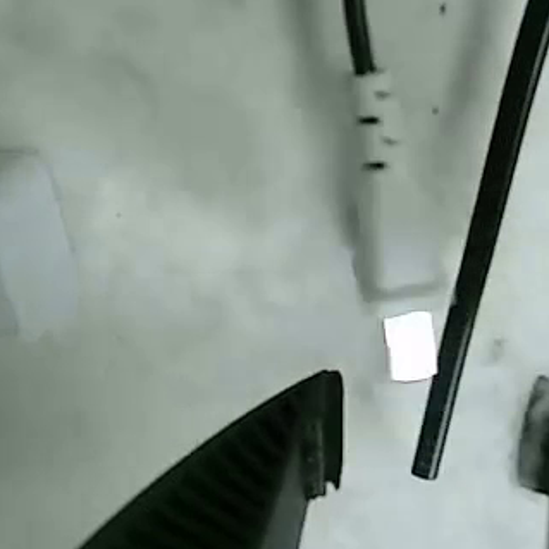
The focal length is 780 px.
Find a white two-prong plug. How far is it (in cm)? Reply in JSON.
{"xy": [396, 241], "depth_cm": 14.9}
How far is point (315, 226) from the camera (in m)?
0.149
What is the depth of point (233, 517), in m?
0.099
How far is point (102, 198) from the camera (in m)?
0.148
